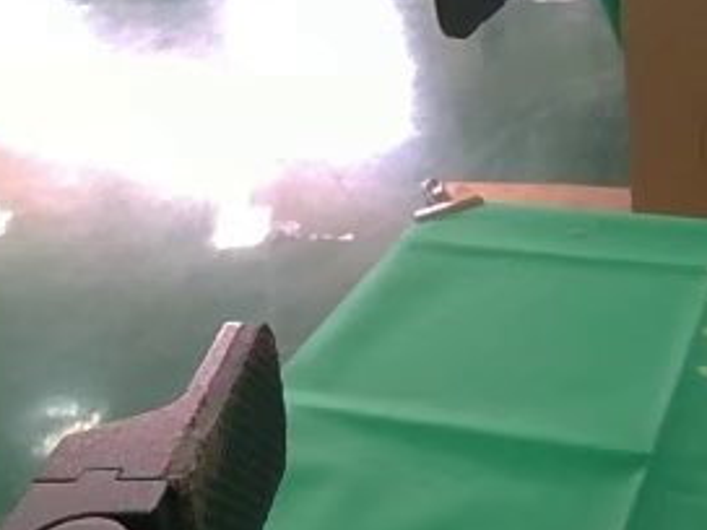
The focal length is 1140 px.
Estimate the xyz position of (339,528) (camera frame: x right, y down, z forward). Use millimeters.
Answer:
(-7, 177, 766)

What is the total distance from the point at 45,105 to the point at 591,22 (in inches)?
57.83

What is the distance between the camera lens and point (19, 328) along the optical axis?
7.261 feet

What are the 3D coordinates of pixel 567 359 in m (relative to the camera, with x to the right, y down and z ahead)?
(0.171, 0.075, 0.883)

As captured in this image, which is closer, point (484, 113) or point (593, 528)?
point (593, 528)

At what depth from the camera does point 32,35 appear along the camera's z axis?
11.395 feet

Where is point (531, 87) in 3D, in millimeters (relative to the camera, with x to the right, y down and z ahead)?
(454, -449, 2842)

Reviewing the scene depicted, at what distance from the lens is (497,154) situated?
8.388 ft

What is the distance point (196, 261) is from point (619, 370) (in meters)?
1.57

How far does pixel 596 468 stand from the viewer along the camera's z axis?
773 mm

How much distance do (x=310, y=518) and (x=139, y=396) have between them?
1.26 meters

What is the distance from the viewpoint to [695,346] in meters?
0.87

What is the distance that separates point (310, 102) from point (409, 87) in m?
0.25

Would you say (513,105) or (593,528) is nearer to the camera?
(593,528)

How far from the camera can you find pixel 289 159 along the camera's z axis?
265.2 cm

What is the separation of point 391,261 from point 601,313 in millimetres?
209

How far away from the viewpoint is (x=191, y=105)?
296.0cm

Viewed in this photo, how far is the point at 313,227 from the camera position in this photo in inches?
94.10

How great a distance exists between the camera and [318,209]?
245.6cm

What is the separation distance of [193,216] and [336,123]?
0.47 metres
